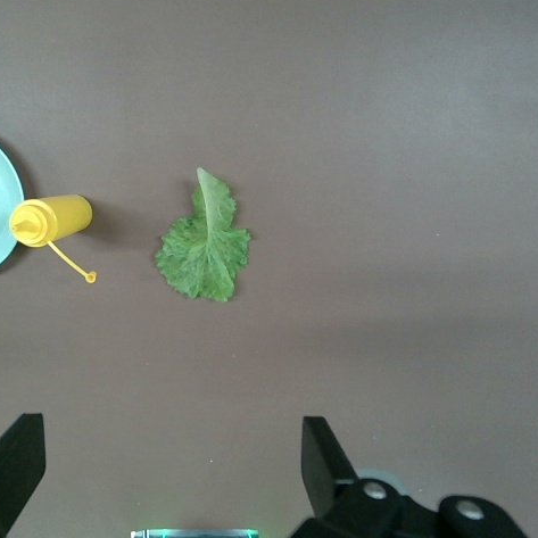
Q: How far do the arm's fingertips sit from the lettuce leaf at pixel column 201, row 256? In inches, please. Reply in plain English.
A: Straight-line range from the fingertips to the lettuce leaf at pixel column 201, row 256: 16.2 in.
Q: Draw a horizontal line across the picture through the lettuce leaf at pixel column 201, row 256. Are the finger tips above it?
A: No.
